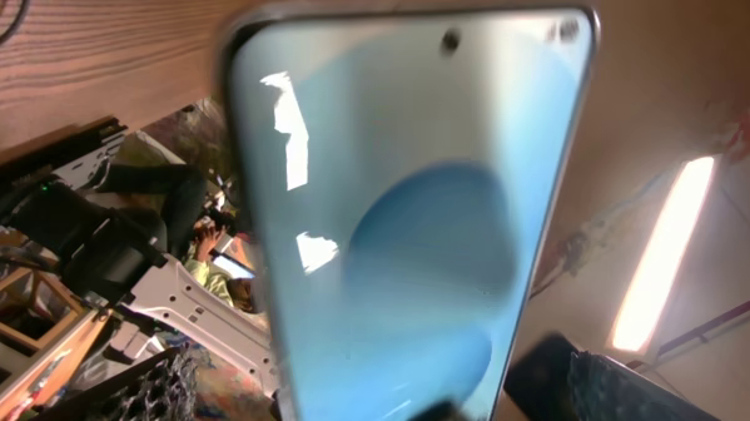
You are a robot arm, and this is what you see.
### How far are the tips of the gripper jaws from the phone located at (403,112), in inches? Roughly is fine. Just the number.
2

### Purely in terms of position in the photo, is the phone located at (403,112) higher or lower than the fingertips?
higher

